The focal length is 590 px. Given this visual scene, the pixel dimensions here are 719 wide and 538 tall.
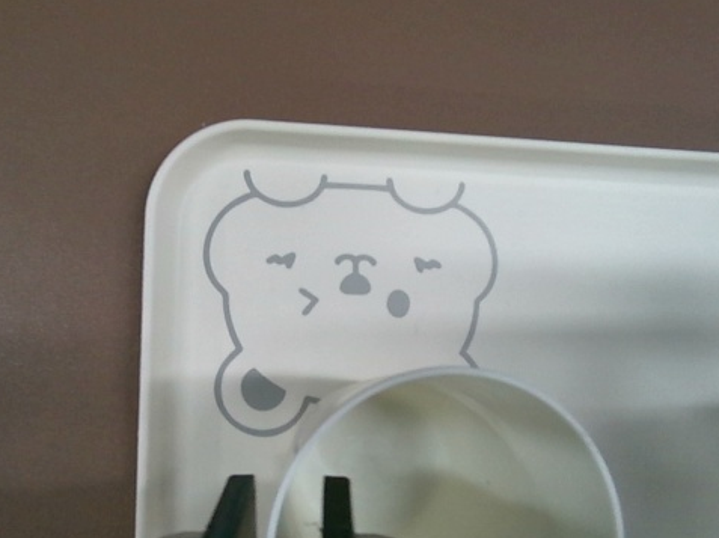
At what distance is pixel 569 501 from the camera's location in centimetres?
14.5

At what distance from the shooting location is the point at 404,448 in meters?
0.20

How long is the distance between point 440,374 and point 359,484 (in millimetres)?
67

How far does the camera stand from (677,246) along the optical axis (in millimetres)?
228

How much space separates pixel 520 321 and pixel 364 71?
0.11 metres

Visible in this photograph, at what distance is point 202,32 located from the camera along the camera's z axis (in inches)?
8.14

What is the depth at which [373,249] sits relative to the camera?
0.673 ft

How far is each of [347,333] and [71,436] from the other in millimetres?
98

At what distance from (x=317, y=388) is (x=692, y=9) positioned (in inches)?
8.22

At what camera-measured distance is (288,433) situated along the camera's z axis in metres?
0.19

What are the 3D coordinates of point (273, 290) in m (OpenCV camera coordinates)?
(-0.029, 0.007, 0.197)

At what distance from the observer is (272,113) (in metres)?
0.21

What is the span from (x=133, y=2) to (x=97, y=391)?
0.440 ft

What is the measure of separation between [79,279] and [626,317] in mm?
195

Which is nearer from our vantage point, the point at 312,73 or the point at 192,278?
the point at 192,278

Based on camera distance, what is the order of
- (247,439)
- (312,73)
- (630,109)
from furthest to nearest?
(630,109), (312,73), (247,439)

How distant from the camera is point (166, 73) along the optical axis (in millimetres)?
203

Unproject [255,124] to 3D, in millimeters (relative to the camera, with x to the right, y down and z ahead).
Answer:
(-34, -47, 193)

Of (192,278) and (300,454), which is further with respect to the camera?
(192,278)

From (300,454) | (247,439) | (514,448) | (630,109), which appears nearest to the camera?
(300,454)

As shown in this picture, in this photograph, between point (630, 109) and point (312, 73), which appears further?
point (630, 109)

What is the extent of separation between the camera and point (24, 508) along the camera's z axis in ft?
0.58

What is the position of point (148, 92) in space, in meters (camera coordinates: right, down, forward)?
(-0.073, -0.060, 0.201)
